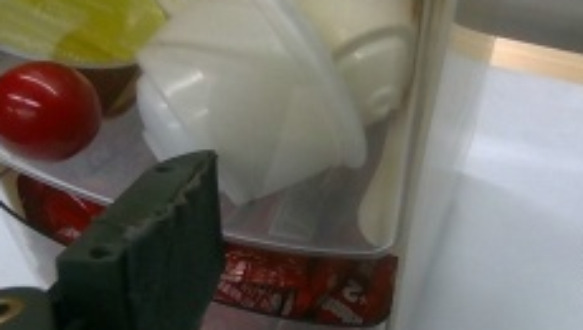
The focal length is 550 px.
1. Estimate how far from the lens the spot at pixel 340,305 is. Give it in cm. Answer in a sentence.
From the viewpoint of this photo, the spot at pixel 340,305 is 13.3 cm away.
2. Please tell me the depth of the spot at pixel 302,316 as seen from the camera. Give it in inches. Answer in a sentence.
The spot at pixel 302,316 sits 5.5 in from the camera.
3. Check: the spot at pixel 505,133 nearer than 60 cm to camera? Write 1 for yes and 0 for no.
1
